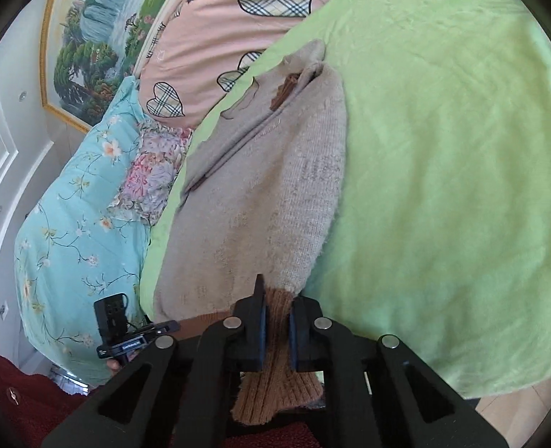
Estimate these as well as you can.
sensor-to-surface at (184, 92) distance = 65.8 cm
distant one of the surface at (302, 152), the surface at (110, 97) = The surface at (110, 97)
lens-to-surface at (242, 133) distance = 35.8 cm
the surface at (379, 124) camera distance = 12.2 cm
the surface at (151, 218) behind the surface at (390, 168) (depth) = 65.9 cm
